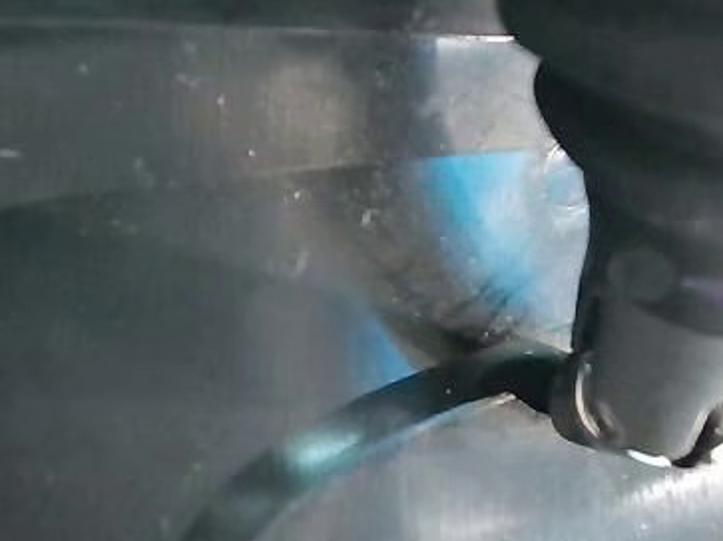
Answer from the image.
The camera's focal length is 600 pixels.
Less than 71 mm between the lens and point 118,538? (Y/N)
N

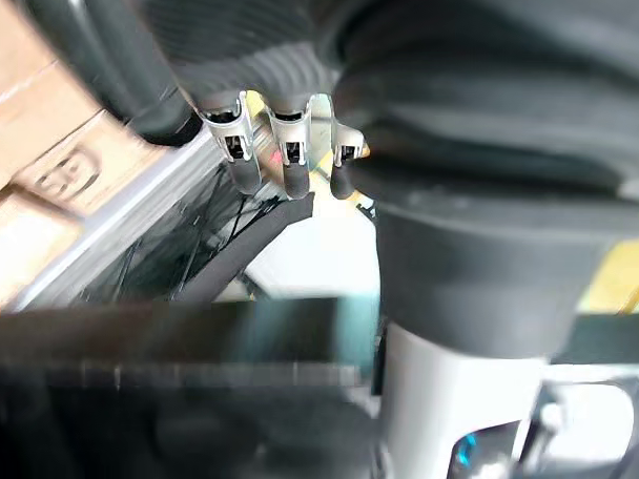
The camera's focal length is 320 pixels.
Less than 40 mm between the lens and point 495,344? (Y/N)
N

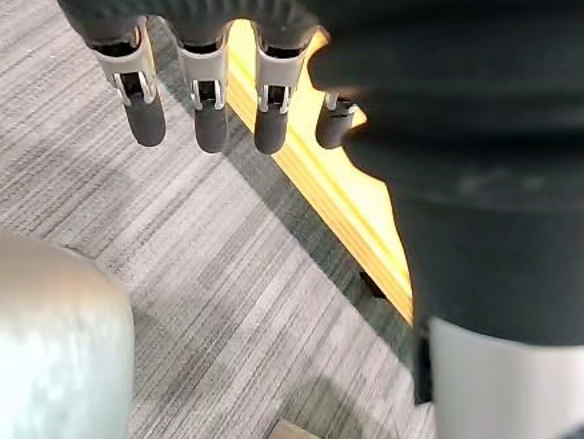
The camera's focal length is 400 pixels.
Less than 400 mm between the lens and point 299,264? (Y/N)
N

